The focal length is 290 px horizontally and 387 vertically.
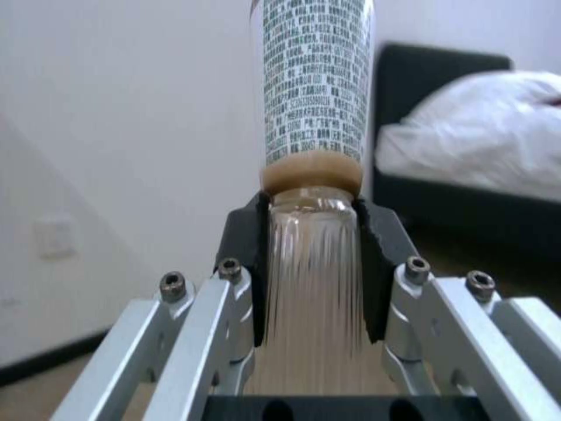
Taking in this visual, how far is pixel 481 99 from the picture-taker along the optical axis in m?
1.169

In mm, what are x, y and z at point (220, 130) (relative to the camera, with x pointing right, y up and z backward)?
(-242, 235, -1095)

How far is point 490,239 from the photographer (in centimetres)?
102.0

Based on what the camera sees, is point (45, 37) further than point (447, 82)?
No

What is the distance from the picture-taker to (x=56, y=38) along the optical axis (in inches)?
32.24

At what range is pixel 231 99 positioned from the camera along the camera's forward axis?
3.589ft

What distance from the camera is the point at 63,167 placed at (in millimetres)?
881

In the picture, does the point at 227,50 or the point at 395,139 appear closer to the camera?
the point at 227,50

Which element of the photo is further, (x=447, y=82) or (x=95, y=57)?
(x=447, y=82)

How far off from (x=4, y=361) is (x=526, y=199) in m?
1.696

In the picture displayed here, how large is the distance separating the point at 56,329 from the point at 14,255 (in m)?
0.220

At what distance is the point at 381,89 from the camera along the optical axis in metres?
1.402

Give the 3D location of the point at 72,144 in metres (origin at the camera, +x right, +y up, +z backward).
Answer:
(-0.663, 0.159, -0.882)

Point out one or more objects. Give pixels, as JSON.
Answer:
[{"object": "bottle", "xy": [315, 88]}]

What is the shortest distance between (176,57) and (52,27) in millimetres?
341

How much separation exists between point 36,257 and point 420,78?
1.746 meters

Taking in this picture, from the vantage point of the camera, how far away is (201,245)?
1127mm

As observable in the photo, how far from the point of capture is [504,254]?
1021mm
